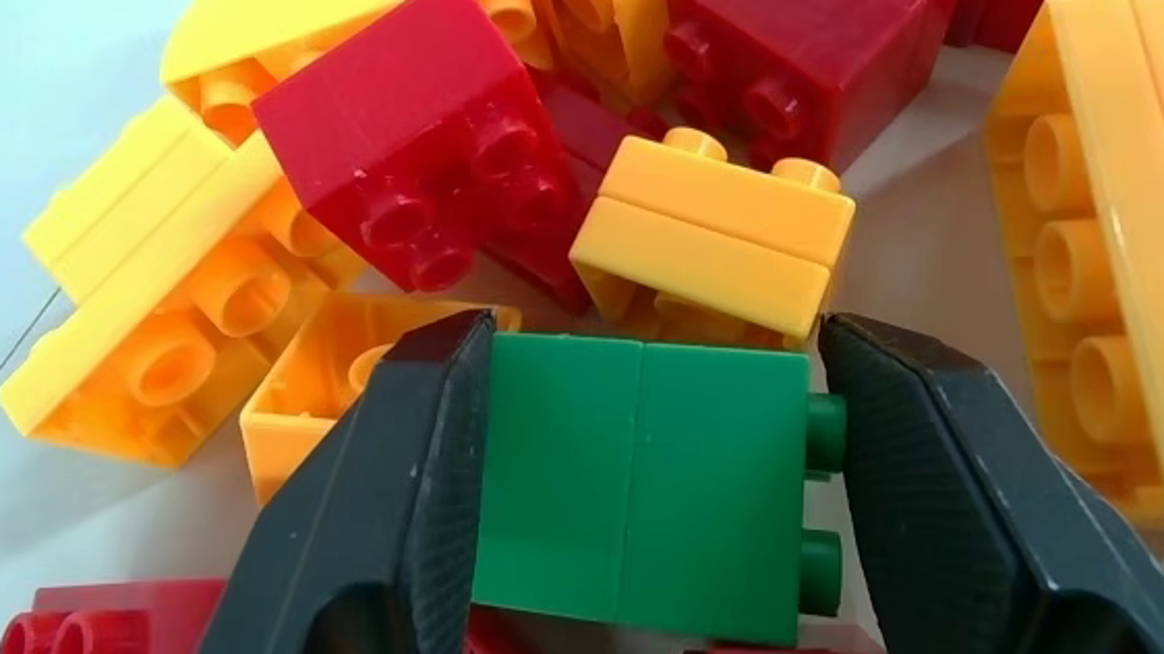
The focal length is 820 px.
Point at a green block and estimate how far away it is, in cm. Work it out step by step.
Location: (647, 485)
Edge pixels: (651, 628), (674, 345)
Apparent size = √((674 − 651)² + (628 − 345)²) = 284 px
Real size ≈ 3.1 cm
Distance from the camera = focal length × real size ÷ apparent size = 820 × 3.1 ÷ 284 = 9.0 cm
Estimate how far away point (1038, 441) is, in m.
0.070
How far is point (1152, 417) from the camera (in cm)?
8.1
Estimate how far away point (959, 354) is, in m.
0.085
